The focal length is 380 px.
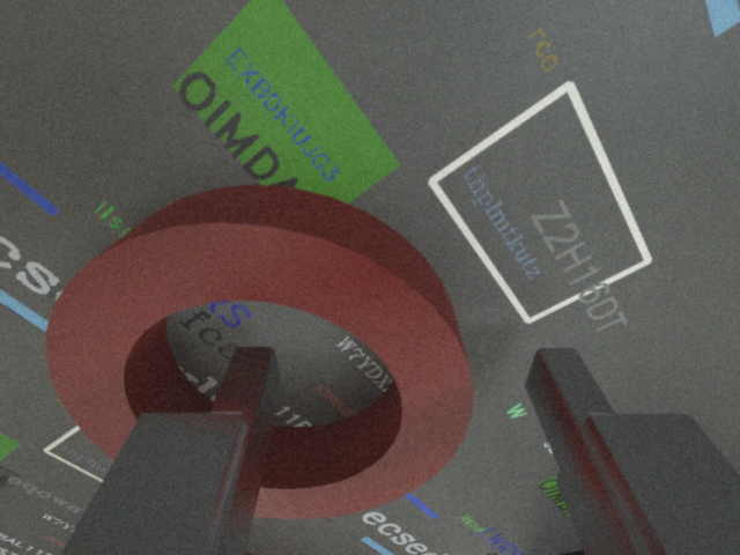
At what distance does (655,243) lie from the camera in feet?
0.338

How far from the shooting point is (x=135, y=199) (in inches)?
3.94

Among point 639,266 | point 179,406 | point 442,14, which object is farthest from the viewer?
point 179,406

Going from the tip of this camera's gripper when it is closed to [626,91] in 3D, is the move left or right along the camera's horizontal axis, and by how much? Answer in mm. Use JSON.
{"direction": "right", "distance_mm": 47}

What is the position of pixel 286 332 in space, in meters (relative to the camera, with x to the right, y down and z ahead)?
(-0.027, 0.018, 0.123)

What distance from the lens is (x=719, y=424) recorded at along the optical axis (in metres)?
0.140

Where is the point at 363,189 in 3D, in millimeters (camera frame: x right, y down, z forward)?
(-2, -22, 97)

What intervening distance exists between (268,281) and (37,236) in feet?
0.246

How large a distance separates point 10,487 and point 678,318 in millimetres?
276

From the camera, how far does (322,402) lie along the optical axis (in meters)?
0.140

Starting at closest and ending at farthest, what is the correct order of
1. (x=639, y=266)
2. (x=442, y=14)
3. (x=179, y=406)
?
(x=442, y=14), (x=639, y=266), (x=179, y=406)

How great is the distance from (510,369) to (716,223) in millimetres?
68

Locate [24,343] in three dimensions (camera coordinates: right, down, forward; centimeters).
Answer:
(-11.5, 2.2, 12.8)

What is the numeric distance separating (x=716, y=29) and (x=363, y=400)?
134mm

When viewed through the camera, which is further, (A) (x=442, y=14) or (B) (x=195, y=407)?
(B) (x=195, y=407)

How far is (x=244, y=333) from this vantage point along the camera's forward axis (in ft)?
0.404

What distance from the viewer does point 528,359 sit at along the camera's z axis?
4.95 inches

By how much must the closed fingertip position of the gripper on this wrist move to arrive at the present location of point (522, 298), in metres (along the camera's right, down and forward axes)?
(0.035, -0.018, 0.006)

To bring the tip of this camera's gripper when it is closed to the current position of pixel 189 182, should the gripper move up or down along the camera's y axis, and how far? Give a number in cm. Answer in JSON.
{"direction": "up", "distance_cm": 4.9}

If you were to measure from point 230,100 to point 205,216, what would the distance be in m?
0.028

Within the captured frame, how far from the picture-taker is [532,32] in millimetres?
79

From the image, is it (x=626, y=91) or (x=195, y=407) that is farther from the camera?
(x=195, y=407)

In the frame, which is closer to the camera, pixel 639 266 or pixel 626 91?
pixel 626 91

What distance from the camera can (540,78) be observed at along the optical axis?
0.273ft

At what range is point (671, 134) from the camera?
8.8cm

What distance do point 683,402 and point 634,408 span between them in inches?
0.64

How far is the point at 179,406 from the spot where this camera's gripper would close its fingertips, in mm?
78
